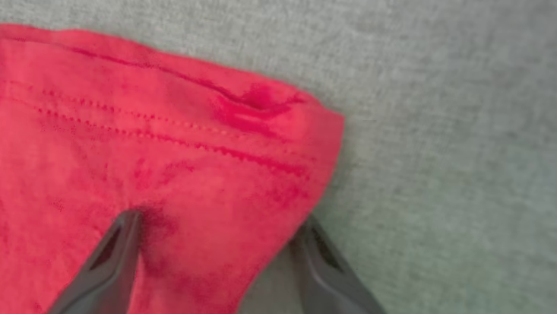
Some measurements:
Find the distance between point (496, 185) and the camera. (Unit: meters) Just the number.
0.098
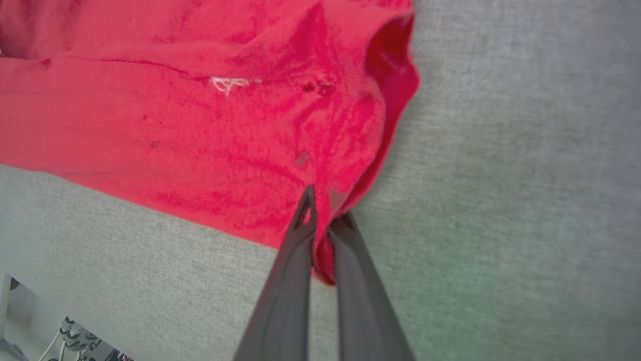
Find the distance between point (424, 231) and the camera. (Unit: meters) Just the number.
0.092
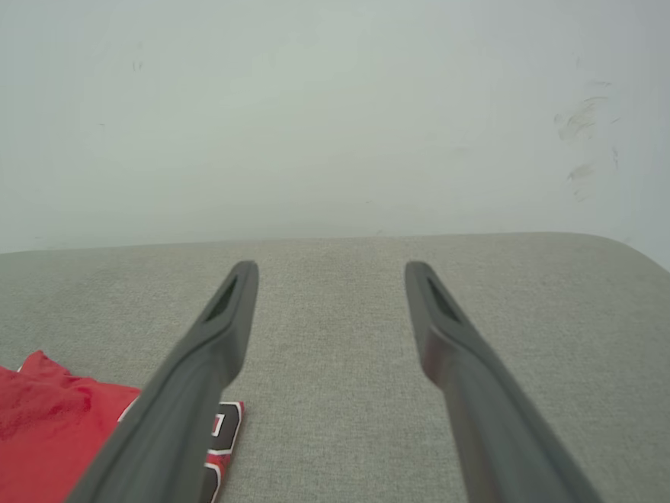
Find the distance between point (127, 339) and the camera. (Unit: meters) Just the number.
0.356
